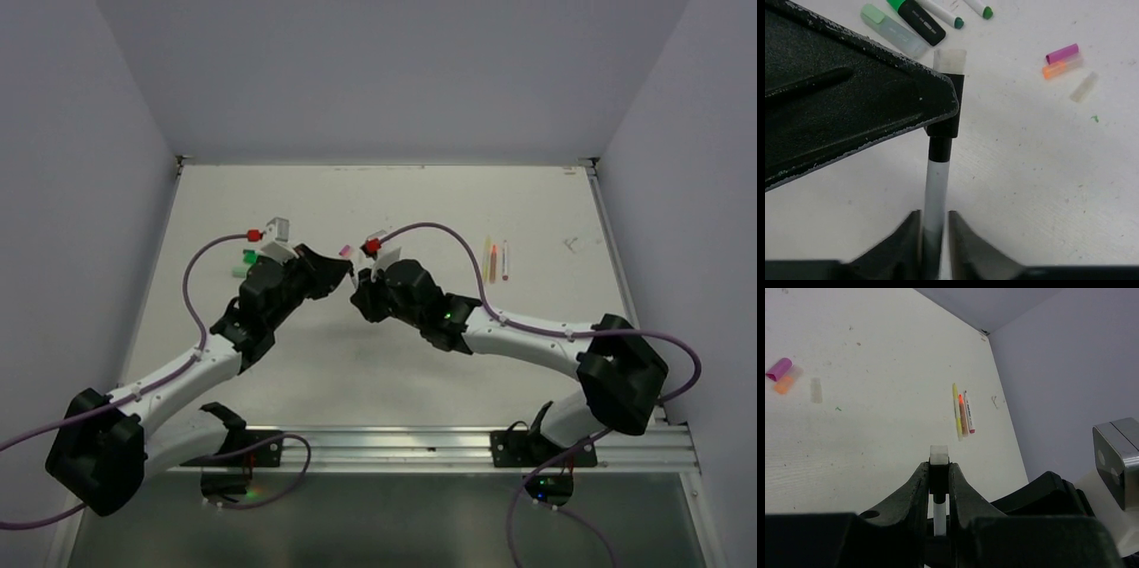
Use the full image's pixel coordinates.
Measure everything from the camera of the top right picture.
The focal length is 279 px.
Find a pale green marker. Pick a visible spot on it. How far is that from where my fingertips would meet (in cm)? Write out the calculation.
Where the fingertips would meet: at (933, 207), depth ≈ 14.9 cm
Pale green marker: at (892, 29), depth ≈ 35.0 cm
Ahead = object depth − fingertip depth = 35.0 − 14.9 = 20.1 cm
Right of the fingertips ≈ -5.5 cm
Down from the fingertips ≈ -20.1 cm
Total distance = √(ahead² + right² + down²) = √(20.1² + (-5.5)² + (-20.1)²) = 29.0 cm
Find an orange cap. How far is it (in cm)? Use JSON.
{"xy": [1059, 67], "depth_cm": 28.6}
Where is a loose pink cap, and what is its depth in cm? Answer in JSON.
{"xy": [1062, 53], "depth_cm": 28.5}
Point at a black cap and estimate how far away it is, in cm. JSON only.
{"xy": [947, 123], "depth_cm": 9.9}
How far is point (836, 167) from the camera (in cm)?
34.1
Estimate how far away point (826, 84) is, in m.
0.08
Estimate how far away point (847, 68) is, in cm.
8.1
